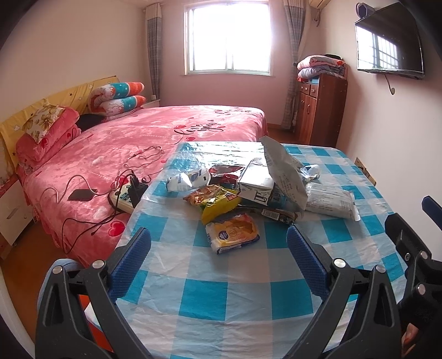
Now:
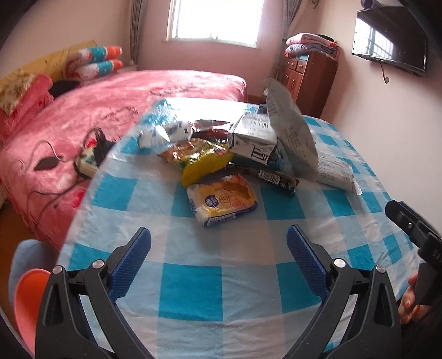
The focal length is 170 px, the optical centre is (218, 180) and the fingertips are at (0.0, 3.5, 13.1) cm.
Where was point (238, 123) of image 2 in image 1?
[245, 170]
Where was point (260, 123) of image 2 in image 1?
[263, 169]
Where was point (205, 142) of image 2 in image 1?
[219, 188]
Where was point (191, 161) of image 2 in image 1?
[208, 204]
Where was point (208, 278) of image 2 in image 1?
[217, 290]
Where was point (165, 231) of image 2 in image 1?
[187, 256]
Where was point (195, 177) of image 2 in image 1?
[211, 217]
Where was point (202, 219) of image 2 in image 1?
[215, 248]
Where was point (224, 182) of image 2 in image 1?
[233, 221]
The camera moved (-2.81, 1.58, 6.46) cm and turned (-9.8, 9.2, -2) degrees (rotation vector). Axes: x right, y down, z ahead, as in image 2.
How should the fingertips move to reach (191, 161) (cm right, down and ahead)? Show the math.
Match in image 1: (208, 204)
Lens distortion: too large to triangulate
Estimated depth ≈ 21.2 cm
Right of the camera = (x − centre x) × depth ÷ focal length = (191 − 218) × 21.2 ÷ 170 = -3.4 cm
Down from the camera = (y − centre y) × depth ÷ focal length = (161 − 180) × 21.2 ÷ 170 = -2.4 cm
Offset = (right, down, depth) − fingertips = (-3.4, -2.4, 21.2) − (0.0, 3.5, 13.1) = (-3.4, -5.9, 8.1) cm
Between the fingers? no
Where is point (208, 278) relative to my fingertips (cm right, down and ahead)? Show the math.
Match in image 1: (217, 290)
Lens distortion: too large to triangulate
Estimated depth ≈ 14.0 cm
Right of the camera ≈ -1.0 cm
Down from the camera ≈ 9.2 cm
Offset = (right, down, depth) − fingertips = (-1.0, 9.2, 14.0) − (0.0, 3.5, 13.1) = (-1.0, 5.7, 0.9) cm
Between the fingers? no
